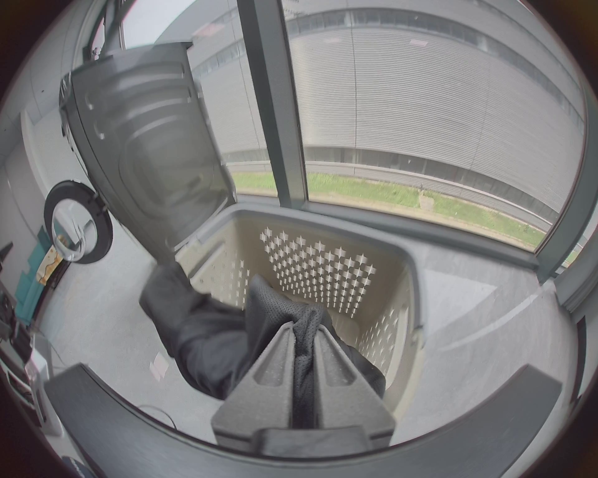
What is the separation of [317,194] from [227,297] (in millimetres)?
630

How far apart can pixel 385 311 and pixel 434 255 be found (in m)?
0.538

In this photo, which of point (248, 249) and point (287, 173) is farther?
point (287, 173)

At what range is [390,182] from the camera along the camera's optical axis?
0.599 meters

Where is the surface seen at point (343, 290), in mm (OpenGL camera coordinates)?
(102, -122, -364)

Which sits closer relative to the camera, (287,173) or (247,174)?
(287,173)

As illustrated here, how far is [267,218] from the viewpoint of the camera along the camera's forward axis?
0.324 m

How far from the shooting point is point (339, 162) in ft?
2.100

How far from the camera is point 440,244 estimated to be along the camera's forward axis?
1.931 ft

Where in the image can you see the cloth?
(274, 311)

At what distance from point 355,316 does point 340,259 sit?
0.788 ft

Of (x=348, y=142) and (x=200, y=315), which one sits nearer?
(x=200, y=315)

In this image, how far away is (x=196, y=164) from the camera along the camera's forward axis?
17.48 inches

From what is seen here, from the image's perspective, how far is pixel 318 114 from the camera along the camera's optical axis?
52.6 cm

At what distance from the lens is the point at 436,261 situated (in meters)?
0.547

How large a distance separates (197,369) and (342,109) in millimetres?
762

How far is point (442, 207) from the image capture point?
0.553m

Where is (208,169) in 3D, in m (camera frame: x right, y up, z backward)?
(-0.317, 0.238, -0.490)
